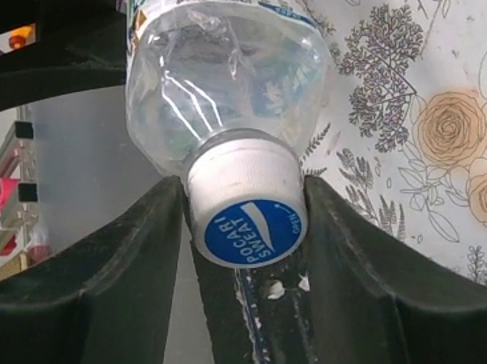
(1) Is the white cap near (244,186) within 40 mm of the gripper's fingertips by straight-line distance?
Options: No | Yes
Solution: Yes
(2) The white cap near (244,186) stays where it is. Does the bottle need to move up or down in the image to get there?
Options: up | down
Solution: down
